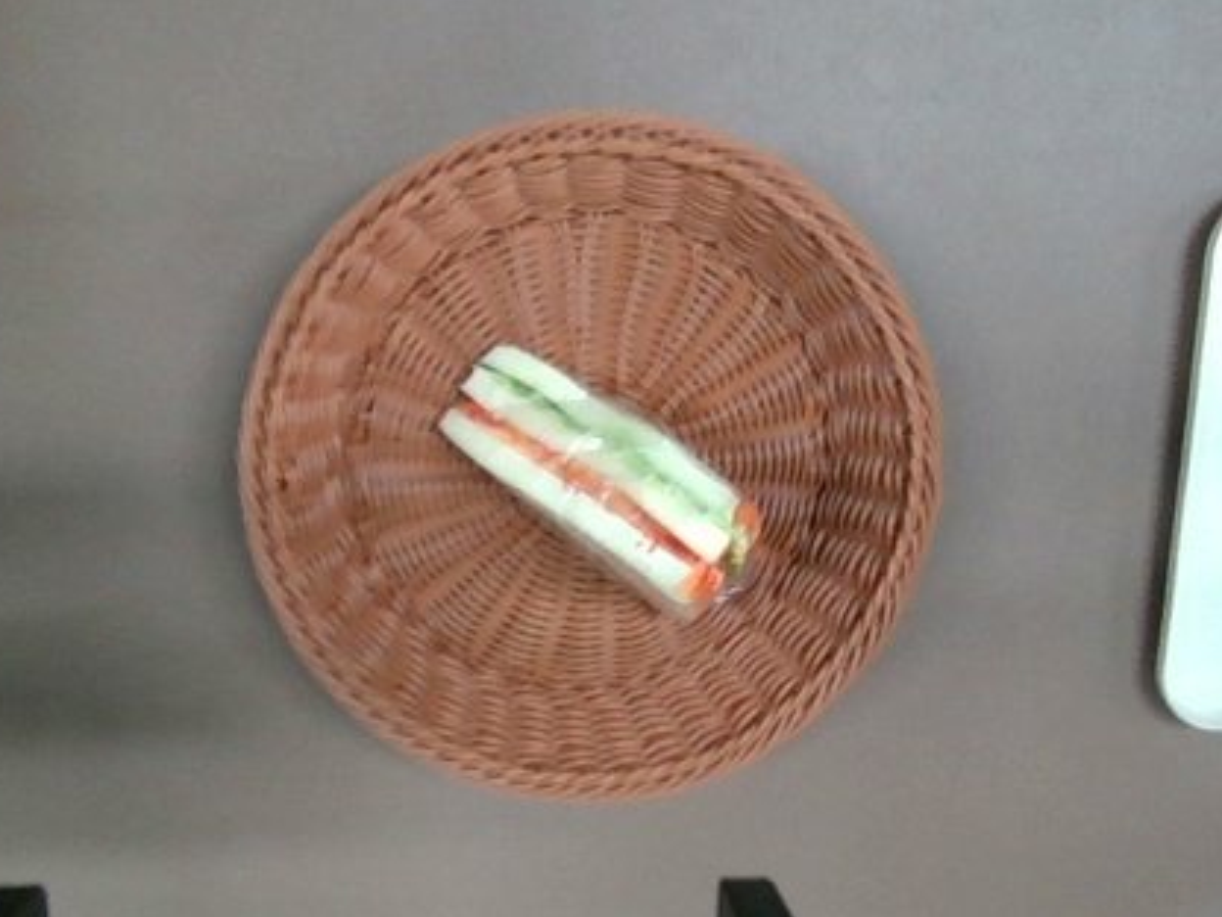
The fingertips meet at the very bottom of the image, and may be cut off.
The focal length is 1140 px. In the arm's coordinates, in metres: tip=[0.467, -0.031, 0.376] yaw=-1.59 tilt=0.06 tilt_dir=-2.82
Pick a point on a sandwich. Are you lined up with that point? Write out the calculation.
Sandwich: pixel (583, 459)
Spot straight below the gripper: (478, 472)
Offset right in the image: about 0.041 m
Offset up in the image: about 0.013 m
Image right, in the arm's axes = (cos(yaw), sin(yaw)) = (cos(-1.59), sin(-1.59)) = (-0.019, -1.000)
Image up, in the arm's axes = (-sin(yaw), cos(yaw)) = (1.000, -0.019)
Move = offset right * image right + offset up * image up = 0.041 * (-0.019, -1.000) + 0.013 * (1.000, -0.019) = (0.012, -0.041) m
Target = tip + move = (0.467, -0.031) + (0.012, -0.041) = (0.479, -0.072) m
Length of the move = sqrt(0.012^2 + (-0.041)^2) = 0.043 m
Lined up (within 0.02 m)? 0.043 >= 0.02, so no
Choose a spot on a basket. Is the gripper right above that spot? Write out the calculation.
Basket: pixel (659, 257)
Spot straight below the gripper: (478, 472)
Offset right in the image: about 0.079 m
Offset up in the image: about 0.089 m
Image right, in the arm's axes = (cos(yaw), sin(yaw)) = (cos(-1.59), sin(-1.59)) = (-0.019, -1.000)
Image up, in the arm's axes = (-sin(yaw), cos(yaw)) = (1.000, -0.019)
Move = offset right * image right + offset up * image up = 0.079 * (-0.019, -1.000) + 0.089 * (1.000, -0.019) = (0.087, -0.081) m
Target = tip + move = (0.467, -0.031) + (0.087, -0.081) = (0.554, -0.112) m
Length of the move = sqrt(0.087^2 + (-0.081)^2) = 0.119 m
Lined up (within 0.02 m)? 0.119 >= 0.02, so no
